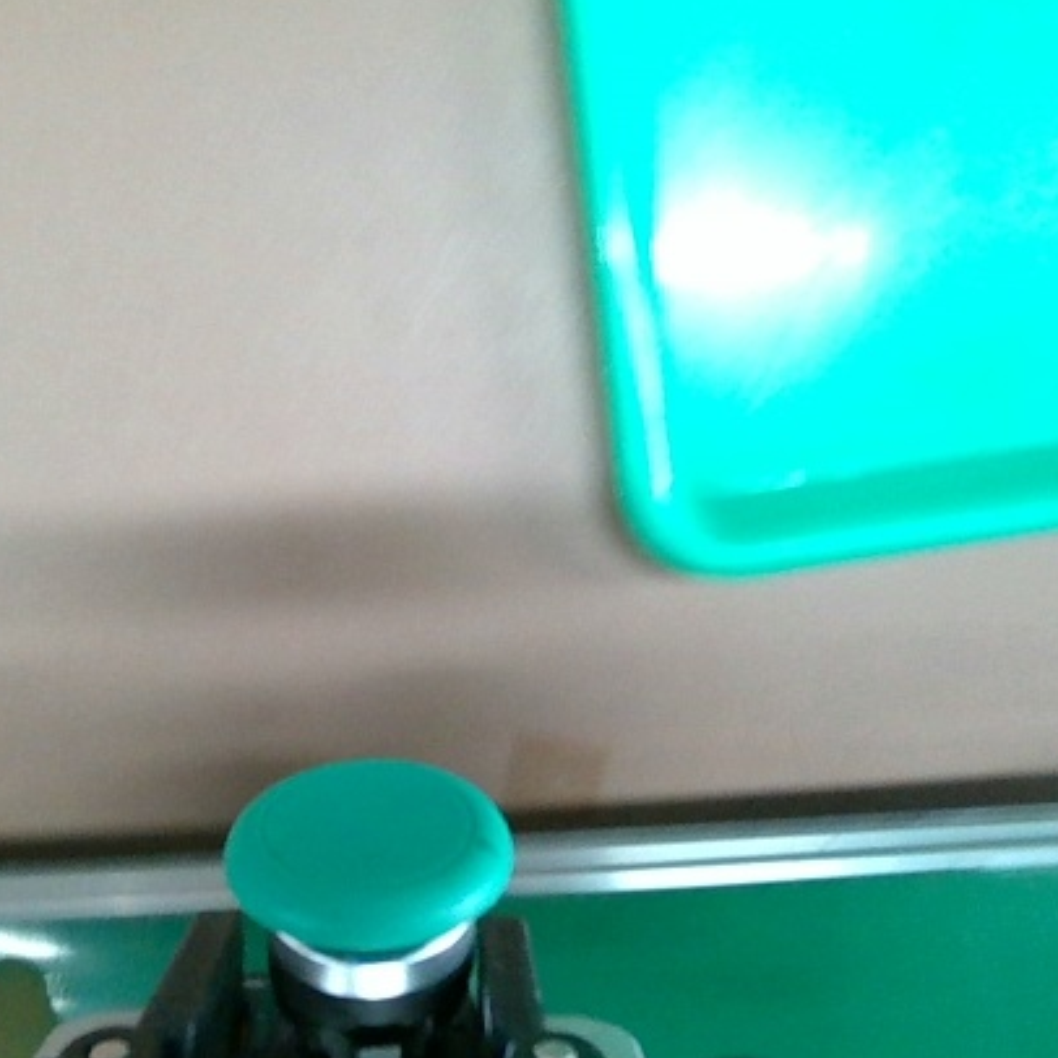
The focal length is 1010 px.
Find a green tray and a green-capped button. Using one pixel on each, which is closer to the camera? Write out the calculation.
Green tray: at (926, 235), depth: about 27.2 cm
Green-capped button: at (363, 856), depth: about 13.7 cm
Comparison: 13.7 < 27.2
Closer: green-capped button
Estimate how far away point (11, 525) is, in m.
0.296
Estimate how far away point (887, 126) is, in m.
0.267
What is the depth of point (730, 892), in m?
0.245
